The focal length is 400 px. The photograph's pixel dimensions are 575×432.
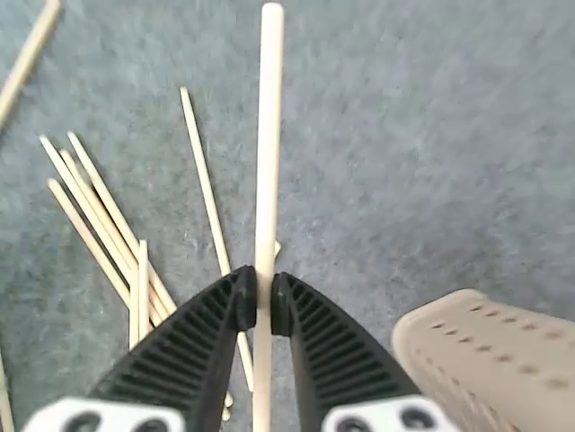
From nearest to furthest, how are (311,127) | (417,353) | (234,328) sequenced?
(234,328), (417,353), (311,127)

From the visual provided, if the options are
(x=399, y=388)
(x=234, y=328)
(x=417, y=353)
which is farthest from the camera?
(x=417, y=353)

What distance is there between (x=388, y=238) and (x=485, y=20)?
6.46 inches

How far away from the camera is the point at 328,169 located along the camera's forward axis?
26.9cm

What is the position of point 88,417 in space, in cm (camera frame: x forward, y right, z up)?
(7.1, -3.7, -3.5)

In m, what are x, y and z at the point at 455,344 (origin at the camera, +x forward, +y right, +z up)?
(0.219, 0.085, -0.069)

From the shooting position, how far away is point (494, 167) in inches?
11.11

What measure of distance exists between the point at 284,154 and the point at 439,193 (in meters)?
0.11

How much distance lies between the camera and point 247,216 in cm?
26.3

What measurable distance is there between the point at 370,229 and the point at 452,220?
58 millimetres

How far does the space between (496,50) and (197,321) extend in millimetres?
279

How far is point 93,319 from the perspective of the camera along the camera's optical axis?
0.825 feet

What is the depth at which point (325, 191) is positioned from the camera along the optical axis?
26.9 centimetres

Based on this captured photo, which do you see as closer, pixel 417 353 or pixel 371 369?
pixel 371 369

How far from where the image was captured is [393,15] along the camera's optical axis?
27.1 cm

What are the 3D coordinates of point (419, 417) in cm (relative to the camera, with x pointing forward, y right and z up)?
(7.5, 2.2, -3.7)

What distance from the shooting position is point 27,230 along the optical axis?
9.74 inches

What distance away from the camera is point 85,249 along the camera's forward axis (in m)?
0.25

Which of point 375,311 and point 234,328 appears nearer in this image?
point 234,328

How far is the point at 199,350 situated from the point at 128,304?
0.18 m

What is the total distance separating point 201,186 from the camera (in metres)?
0.26

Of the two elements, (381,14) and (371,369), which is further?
(381,14)
